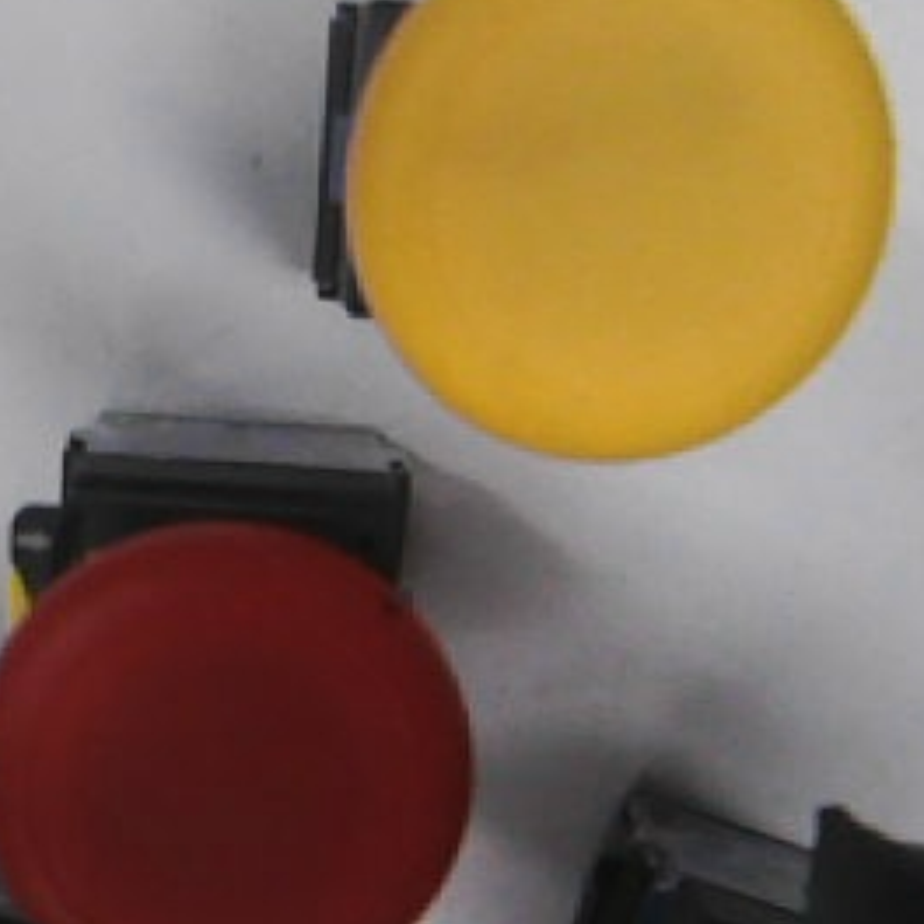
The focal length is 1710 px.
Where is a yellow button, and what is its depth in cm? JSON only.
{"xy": [621, 173], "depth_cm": 11.9}
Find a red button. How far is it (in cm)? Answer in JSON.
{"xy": [225, 726], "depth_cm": 12.9}
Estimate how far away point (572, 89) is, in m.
0.117
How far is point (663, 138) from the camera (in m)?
0.118
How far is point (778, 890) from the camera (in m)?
0.194
